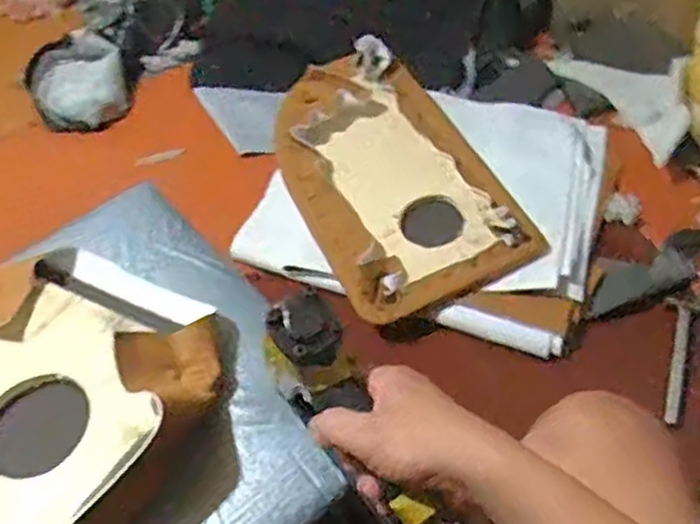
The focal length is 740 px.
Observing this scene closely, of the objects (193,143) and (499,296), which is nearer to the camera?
(499,296)

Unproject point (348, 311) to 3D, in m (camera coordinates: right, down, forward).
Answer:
(-0.001, 0.061, 0.918)

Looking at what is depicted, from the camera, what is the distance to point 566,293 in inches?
35.20

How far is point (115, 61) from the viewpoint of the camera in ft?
4.152

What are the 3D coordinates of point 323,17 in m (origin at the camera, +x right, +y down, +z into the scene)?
(-0.044, -0.405, 1.237)

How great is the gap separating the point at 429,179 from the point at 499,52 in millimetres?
301

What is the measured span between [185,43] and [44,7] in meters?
0.337

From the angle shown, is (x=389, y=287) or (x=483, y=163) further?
(x=483, y=163)

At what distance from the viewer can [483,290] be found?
901 mm

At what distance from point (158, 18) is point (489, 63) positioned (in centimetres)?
62.6

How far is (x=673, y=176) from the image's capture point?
0.988 meters

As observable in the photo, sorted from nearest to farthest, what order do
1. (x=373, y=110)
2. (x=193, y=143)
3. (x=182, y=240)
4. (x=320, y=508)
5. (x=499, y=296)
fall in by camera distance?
(x=320, y=508)
(x=182, y=240)
(x=499, y=296)
(x=373, y=110)
(x=193, y=143)

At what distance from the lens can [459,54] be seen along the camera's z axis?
1168 millimetres

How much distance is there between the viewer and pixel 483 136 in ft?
3.552

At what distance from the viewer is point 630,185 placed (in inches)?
39.22

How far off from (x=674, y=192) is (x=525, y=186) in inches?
7.80

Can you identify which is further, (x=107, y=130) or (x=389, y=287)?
(x=107, y=130)

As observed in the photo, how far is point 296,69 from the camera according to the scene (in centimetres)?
120.8

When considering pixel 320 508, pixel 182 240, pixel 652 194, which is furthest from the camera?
pixel 652 194

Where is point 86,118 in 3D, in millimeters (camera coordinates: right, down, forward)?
(-423, -232, 1220)

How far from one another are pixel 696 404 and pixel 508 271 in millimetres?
259

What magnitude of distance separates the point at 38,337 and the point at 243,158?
61.6cm

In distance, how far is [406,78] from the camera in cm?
110.9
